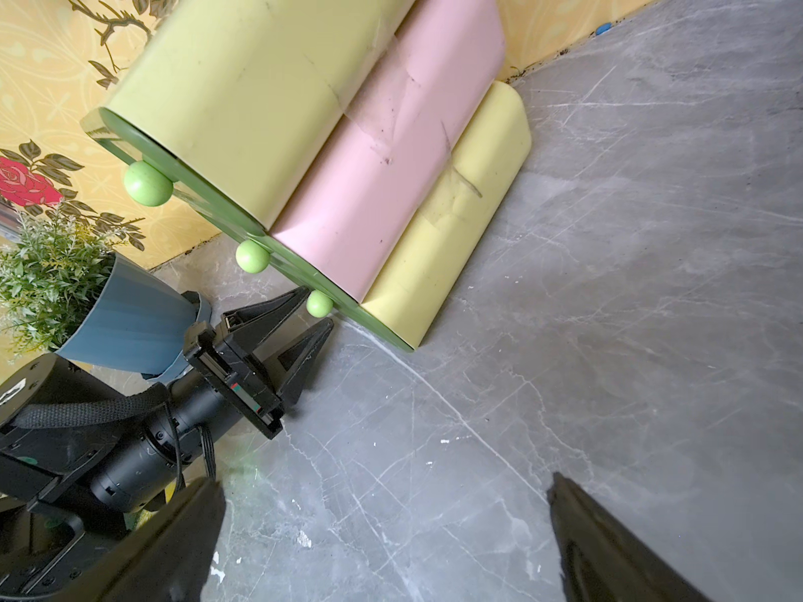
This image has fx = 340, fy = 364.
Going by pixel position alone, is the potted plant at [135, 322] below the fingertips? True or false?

False

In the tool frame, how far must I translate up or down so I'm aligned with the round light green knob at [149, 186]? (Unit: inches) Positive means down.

-2.2

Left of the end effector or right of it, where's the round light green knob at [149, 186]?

left

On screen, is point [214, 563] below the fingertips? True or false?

True

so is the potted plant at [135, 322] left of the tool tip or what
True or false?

True

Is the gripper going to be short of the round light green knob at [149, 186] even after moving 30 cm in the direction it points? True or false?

False

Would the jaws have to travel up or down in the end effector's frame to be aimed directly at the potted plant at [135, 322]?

down

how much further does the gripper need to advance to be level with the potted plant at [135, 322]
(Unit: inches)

11.7

